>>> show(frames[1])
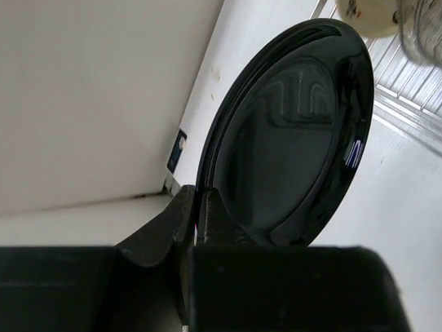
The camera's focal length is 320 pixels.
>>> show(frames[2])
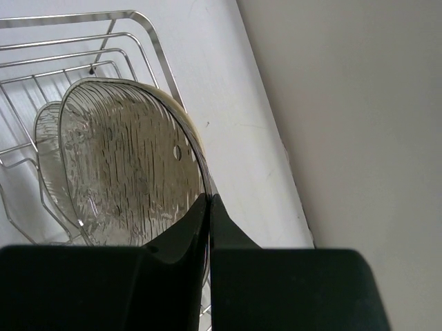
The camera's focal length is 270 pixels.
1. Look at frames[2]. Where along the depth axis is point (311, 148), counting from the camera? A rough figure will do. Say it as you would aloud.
fifty-four centimetres
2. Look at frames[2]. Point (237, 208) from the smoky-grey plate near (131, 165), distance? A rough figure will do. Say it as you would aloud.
thirty-two centimetres
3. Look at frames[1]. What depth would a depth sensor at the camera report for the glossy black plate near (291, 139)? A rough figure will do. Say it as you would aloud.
eighteen centimetres
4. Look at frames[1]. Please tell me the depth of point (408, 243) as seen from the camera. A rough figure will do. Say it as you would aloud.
forty centimetres
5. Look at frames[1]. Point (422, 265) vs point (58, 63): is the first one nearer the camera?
yes
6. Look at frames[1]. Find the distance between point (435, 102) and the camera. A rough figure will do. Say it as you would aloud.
thirty-seven centimetres
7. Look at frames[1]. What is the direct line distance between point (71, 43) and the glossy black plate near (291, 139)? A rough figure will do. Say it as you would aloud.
forty-six centimetres
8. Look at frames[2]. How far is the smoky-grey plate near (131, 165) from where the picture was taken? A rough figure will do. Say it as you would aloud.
eighteen centimetres
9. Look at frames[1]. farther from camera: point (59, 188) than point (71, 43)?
yes
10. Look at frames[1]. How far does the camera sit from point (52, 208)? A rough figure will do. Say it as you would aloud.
sixty-seven centimetres
